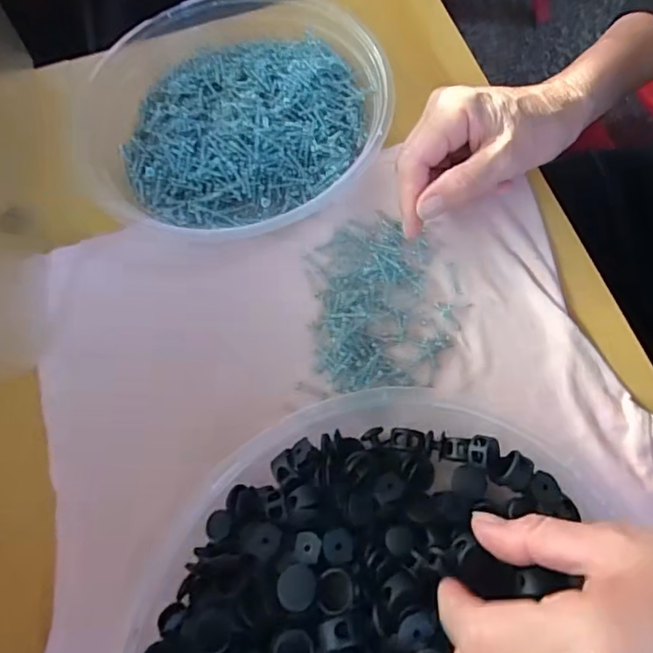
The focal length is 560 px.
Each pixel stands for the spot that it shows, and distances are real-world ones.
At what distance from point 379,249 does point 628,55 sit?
0.20 m

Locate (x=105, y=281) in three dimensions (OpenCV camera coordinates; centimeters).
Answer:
(-13.3, -3.1, 35.1)

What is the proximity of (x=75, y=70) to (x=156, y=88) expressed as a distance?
0.209 ft

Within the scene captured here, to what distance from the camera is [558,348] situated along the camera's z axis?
1.009 feet

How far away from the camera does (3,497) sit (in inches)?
13.64

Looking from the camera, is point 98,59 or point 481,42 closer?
point 98,59

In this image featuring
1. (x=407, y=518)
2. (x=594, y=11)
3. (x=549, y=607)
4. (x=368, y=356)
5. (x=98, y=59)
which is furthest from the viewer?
(x=594, y=11)

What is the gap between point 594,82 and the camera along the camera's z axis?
1.005ft

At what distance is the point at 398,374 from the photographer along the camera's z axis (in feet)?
1.03

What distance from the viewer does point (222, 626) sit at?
0.888ft

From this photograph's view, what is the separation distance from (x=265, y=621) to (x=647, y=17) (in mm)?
388

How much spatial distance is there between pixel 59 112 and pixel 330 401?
29.3 cm

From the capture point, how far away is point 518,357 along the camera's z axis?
31.1 centimetres

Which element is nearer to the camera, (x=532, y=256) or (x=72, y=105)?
(x=532, y=256)

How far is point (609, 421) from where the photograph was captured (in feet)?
0.98

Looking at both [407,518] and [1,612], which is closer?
[407,518]

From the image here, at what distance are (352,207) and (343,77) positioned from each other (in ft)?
0.32

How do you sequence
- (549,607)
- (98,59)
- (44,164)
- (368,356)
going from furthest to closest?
(44,164) → (98,59) → (368,356) → (549,607)

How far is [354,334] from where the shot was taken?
0.32 m

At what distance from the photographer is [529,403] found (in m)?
0.30

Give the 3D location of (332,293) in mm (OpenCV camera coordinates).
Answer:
(5, -22, 332)

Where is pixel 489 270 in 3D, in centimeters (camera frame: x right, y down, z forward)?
(9.8, -3.5, 32.5)

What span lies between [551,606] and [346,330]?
0.523 feet
